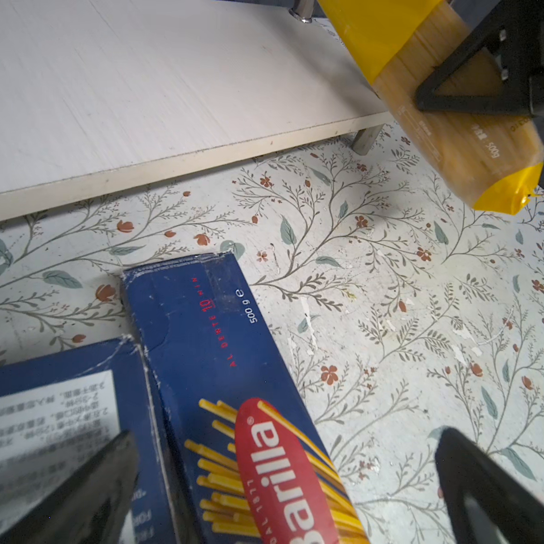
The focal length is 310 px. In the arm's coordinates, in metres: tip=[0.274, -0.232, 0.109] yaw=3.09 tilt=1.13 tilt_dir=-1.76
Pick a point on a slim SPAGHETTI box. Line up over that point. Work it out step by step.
Slim SPAGHETTI box: at (258, 469)
Where the gripper would land: (247, 471)
Offset right in the image ≈ 0.004 m
Offset up in the image ≈ 0.000 m
Image right, in the arm's axes = (cos(yaw), sin(yaw)) = (cos(3.09), sin(3.09)) = (-0.999, 0.052)
Image up, in the arm's axes = (-sin(yaw), cos(yaw)) = (-0.052, -0.999)
Move = offset right * image right + offset up * image up = 0.004 * (-0.999, 0.052) + 0.000 * (-0.052, -0.999) = (-0.004, 0.000) m
Goal = tip + move = (0.274, -0.232) + (-0.004, 0.000) = (0.270, -0.232) m
Distance to move = sqrt((-0.004)^2 + 0.000^2) = 0.004 m
Lined up before moving (within 0.02 m)? 0.004 < 0.02, so yes
